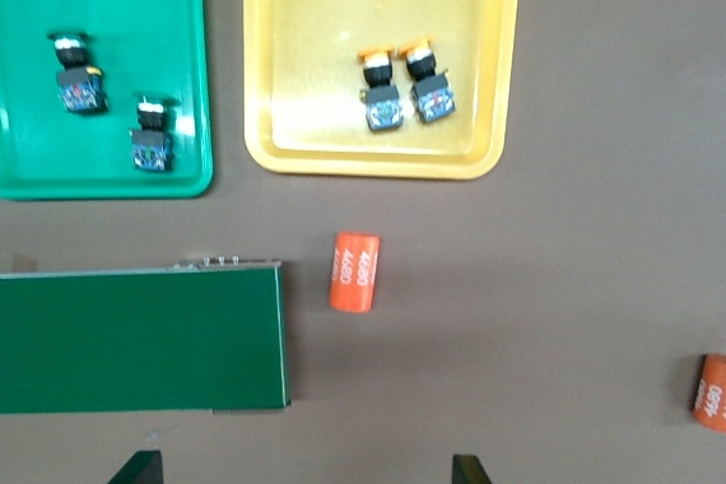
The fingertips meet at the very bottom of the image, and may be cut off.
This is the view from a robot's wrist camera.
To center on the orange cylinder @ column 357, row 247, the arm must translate right.
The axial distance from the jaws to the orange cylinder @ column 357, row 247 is 361 mm.
